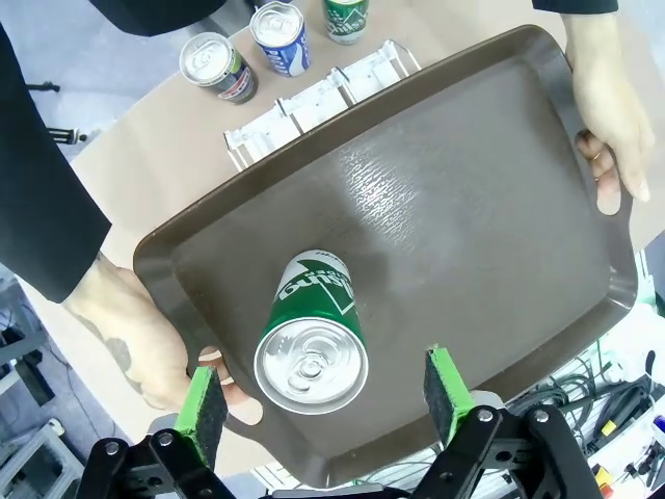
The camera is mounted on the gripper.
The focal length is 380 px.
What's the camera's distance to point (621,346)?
Maybe 0.624m.
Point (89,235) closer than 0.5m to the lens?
Yes
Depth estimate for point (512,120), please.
Maybe 0.278m.
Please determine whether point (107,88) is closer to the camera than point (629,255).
No
